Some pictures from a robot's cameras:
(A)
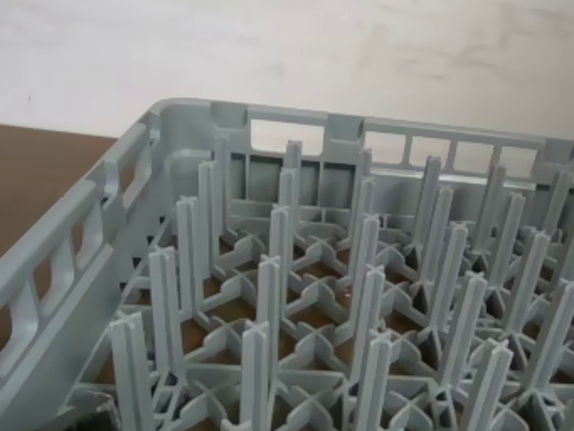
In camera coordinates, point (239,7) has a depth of 22.4 inches.
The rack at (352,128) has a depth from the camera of 18.4 inches.
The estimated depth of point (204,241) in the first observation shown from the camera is 15.7 inches.
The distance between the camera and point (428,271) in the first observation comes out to 15.9 inches.
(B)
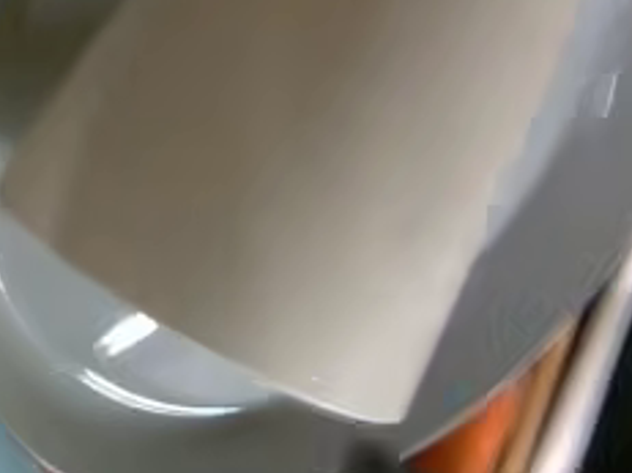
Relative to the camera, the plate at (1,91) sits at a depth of 6.0 inches.
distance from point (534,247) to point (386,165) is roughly 5.6 inches
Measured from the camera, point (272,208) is 5.0 inches away.
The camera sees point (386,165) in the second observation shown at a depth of 5.2 inches.
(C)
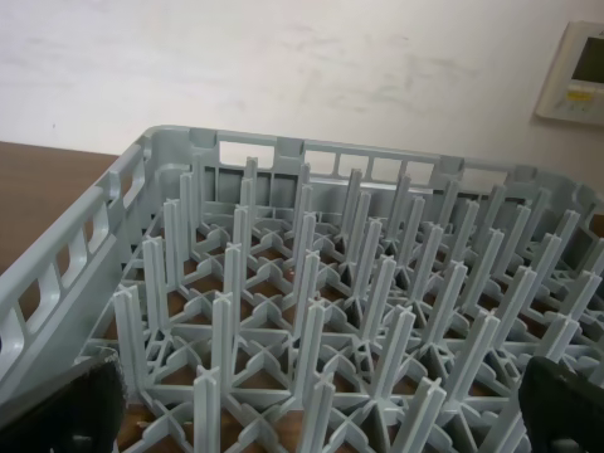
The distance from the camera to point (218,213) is 18.8 inches.
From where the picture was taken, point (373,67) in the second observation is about 5.1 inches away.
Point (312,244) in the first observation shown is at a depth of 16.8 inches.
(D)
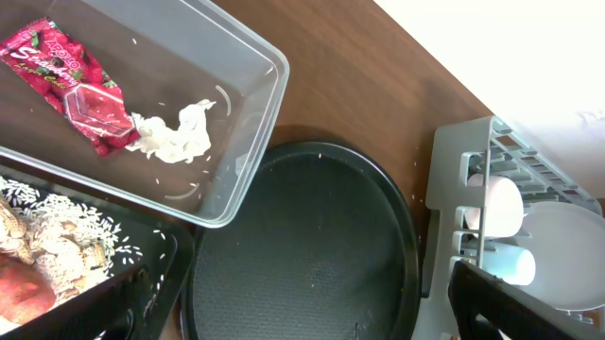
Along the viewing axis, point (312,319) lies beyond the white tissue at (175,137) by 3.2 inches.
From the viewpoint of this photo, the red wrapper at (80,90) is 11.1 inches away.
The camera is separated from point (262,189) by 15.0 inches.
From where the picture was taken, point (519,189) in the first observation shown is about 17.9 inches away.
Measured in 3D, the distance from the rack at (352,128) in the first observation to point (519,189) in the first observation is 6.1 inches.
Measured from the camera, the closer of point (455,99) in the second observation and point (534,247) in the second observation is point (455,99) in the second observation.
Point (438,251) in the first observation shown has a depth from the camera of 16.0 inches.
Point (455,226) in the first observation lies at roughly 12.8 inches from the camera.
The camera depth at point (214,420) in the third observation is 7.7 inches.
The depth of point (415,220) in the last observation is 20.6 inches.
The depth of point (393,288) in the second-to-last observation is 15.5 inches.
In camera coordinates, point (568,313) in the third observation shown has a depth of 14.5 inches.
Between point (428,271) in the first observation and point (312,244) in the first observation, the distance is 3.6 inches.
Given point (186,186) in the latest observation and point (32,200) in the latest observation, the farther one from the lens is point (186,186) in the latest observation.
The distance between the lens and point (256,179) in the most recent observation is 14.9 inches.
